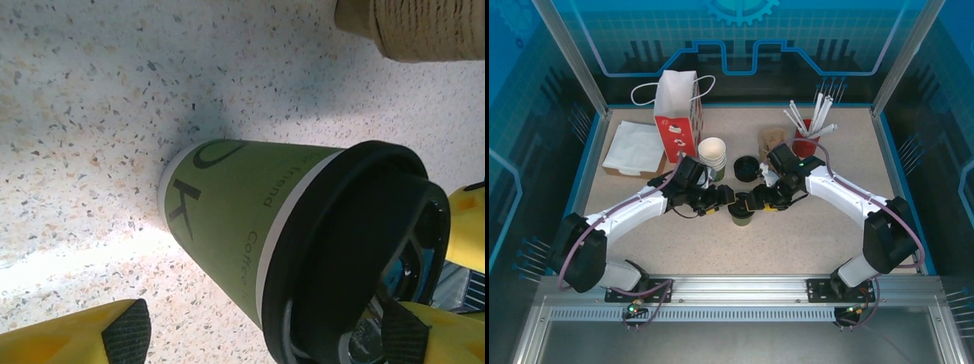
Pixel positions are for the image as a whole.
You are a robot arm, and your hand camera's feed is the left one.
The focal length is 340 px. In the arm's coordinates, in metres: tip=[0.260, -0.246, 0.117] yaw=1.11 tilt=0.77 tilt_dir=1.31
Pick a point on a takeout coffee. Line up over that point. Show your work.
Takeout coffee: pixel (236, 219)
Where the gripper would land: (118, 211)
Offset right in the image: about 0.012 m
Offset up in the image: about 0.017 m, ignoring height (the point only appears below the landing spot because of the viewpoint)
Image right, in the arm's axes = (cos(yaw), sin(yaw)) = (cos(1.11), sin(1.11)) = (0.445, 0.896)
Image up, in the arm's axes = (-sin(yaw), cos(yaw)) = (-0.896, 0.445)
Move = offset right * image right + offset up * image up = 0.012 * (0.445, 0.896) + 0.017 * (-0.896, 0.445) = (-0.010, 0.018) m
New position = tip + move = (0.260, -0.246) + (-0.010, 0.018) = (0.250, -0.228) m
Distance to move = sqrt((-0.010)^2 + 0.018^2) = 0.021 m
Already lined up (within 0.02 m)? 0.021 >= 0.02, so no
